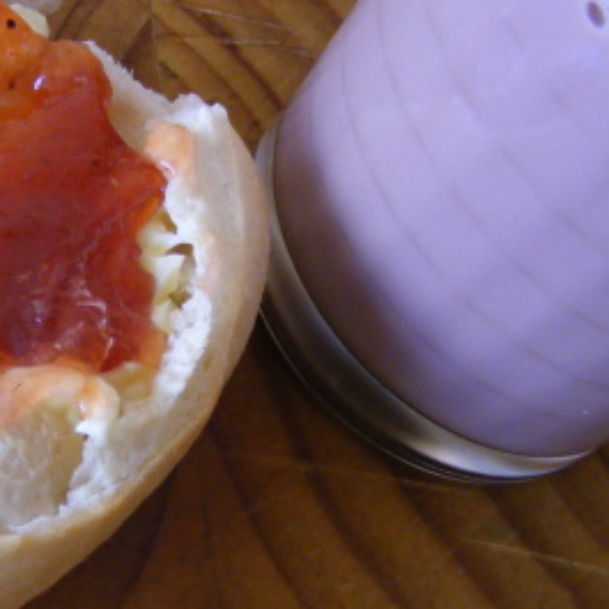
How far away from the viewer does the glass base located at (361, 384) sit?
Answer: 0.284 metres.
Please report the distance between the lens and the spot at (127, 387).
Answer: 0.245 metres.
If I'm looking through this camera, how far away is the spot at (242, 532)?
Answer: 0.279 metres.
